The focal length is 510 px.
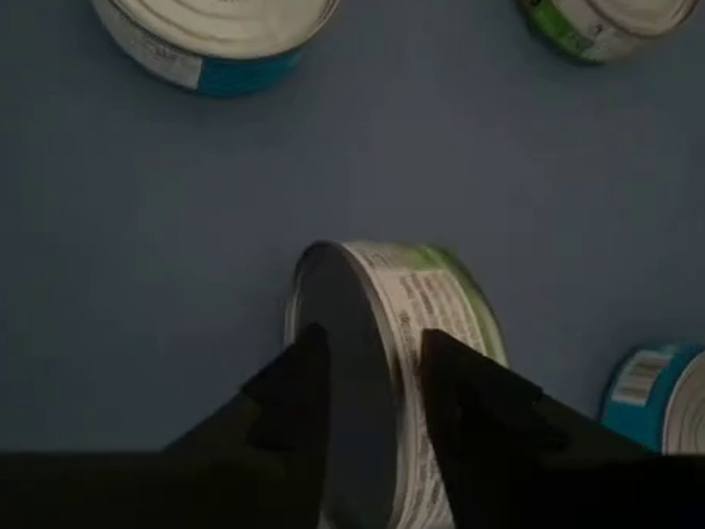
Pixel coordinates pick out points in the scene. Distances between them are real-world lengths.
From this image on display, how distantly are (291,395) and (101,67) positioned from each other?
15.1 cm

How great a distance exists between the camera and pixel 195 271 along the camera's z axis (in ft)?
0.58

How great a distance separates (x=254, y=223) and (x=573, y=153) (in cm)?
15.9

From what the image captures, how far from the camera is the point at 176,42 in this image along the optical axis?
0.15 metres

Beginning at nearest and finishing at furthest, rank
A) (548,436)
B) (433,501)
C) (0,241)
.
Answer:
1. (548,436)
2. (433,501)
3. (0,241)

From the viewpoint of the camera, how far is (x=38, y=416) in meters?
0.15

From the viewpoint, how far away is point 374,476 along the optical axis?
0.12 metres

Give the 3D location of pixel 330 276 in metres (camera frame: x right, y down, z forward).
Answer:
(-0.006, 0.003, 0.137)

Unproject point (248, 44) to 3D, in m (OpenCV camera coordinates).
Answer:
(-0.033, -0.069, 0.157)

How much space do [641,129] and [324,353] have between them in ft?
0.81

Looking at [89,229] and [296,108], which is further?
[296,108]

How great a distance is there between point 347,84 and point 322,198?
48mm

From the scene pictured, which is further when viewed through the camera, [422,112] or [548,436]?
[422,112]

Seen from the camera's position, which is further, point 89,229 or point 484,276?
point 484,276

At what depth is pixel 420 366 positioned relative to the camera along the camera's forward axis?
10.6 cm

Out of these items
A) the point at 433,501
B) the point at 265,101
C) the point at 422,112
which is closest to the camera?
the point at 433,501

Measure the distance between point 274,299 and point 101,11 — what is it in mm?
110

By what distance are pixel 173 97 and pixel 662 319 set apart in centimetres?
25.1

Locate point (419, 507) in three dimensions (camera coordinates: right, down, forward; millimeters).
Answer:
(15, 54, 111)

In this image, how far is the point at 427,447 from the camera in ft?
0.36

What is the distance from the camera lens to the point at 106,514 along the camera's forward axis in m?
0.04

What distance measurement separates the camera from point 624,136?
258 mm

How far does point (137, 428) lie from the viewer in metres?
0.17
